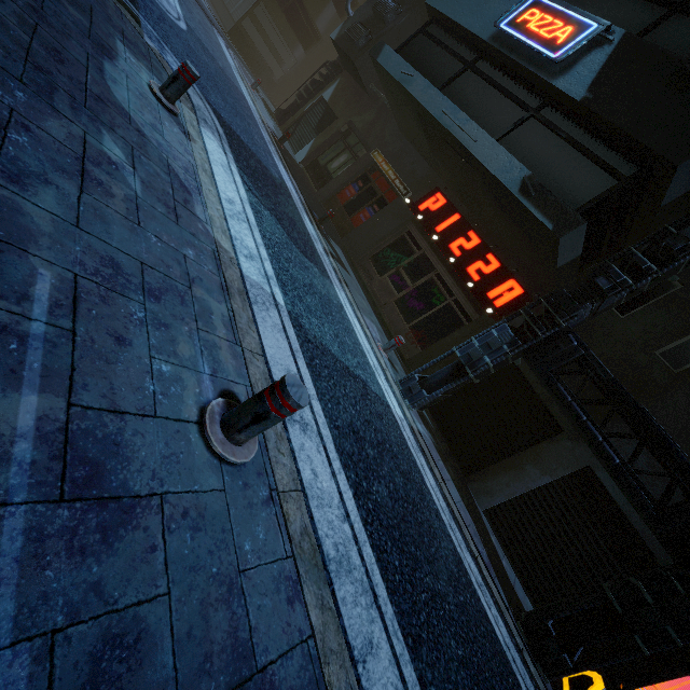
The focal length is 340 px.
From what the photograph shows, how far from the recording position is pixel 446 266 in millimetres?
10516

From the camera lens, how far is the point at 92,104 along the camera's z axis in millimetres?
3111

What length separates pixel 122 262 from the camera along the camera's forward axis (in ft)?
7.63

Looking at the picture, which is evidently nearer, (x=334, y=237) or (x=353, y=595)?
(x=353, y=595)

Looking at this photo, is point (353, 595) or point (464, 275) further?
point (464, 275)

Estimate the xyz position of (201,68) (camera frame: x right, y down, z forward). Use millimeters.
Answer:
(-3500, -6726, 8391)

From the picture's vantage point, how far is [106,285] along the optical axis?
210cm

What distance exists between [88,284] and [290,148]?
55.2 ft

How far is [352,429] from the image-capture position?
416 centimetres

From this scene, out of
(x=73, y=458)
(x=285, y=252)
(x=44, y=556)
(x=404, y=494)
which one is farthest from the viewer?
(x=285, y=252)

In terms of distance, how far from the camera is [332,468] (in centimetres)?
325

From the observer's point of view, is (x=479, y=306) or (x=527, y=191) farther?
(x=479, y=306)

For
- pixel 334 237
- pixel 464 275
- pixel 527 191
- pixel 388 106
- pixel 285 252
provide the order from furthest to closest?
pixel 388 106
pixel 334 237
pixel 464 275
pixel 527 191
pixel 285 252

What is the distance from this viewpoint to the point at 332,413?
12.9 ft

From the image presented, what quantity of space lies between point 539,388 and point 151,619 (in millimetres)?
8737

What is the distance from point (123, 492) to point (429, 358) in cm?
888

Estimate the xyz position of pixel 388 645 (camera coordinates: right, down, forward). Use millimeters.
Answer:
(321, 2205, 2533)

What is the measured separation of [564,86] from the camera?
280 inches

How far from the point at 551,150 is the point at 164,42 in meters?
7.99

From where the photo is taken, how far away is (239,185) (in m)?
5.73

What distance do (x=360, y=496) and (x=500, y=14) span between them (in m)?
11.6

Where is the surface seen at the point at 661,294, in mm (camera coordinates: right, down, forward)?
(7173, -1136, 7820)

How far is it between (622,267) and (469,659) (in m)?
7.10
